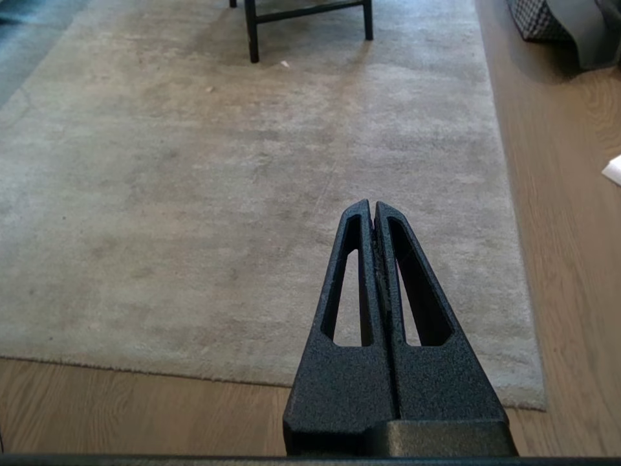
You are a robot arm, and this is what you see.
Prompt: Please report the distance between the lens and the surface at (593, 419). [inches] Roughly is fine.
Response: 27 inches.

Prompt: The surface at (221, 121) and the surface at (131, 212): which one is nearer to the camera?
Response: The surface at (131, 212).

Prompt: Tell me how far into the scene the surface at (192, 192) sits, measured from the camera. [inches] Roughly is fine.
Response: 41 inches.

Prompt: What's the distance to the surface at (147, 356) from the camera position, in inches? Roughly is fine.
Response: 32 inches.

